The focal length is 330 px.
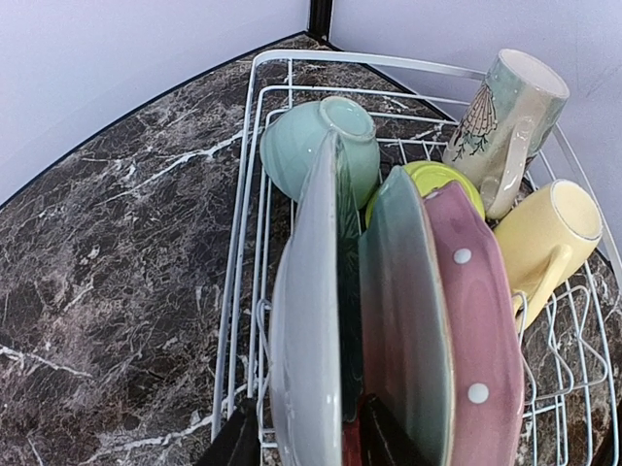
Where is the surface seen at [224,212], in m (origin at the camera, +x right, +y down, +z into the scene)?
(-0.078, -0.022, 0.326)

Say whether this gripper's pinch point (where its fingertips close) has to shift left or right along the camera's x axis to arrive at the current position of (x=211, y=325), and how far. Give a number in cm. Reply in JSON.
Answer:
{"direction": "left", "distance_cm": 8.1}

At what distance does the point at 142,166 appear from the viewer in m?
0.353

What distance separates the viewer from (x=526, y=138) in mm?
229

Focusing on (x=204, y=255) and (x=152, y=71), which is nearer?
(x=204, y=255)

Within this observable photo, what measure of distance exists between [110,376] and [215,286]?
0.129 m

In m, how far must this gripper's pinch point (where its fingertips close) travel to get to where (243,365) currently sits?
0.180

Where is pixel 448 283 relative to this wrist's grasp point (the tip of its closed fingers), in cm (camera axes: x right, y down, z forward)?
(4.6, -3.7, 1.1)

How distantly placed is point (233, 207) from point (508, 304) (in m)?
0.279

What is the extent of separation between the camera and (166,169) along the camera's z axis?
35.2 cm

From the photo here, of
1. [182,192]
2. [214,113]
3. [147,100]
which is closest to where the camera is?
[182,192]

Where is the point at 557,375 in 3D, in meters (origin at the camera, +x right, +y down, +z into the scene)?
(0.259, 0.143, 0.248)

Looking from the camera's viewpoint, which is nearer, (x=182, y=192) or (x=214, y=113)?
(x=182, y=192)

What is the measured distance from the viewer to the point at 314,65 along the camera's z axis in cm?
46.0

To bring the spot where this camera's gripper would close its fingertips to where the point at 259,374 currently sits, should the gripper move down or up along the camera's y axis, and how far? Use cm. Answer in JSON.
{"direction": "down", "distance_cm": 5.3}

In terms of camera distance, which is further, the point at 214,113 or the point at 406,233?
the point at 214,113

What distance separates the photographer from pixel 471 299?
0.096m

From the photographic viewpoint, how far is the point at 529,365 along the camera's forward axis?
25.5 cm

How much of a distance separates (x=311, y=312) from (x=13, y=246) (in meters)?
0.417

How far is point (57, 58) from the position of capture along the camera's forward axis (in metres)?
0.288

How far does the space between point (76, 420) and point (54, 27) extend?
417 millimetres

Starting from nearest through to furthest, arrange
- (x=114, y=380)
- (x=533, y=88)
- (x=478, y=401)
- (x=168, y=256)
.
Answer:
(x=478, y=401), (x=533, y=88), (x=114, y=380), (x=168, y=256)

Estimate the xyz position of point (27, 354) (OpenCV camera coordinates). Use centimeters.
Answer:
(-27.6, 12.1, 24.0)

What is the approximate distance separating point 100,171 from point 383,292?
0.376 m

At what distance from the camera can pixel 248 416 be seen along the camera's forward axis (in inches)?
3.12

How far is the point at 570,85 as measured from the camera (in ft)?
0.971

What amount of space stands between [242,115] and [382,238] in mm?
334
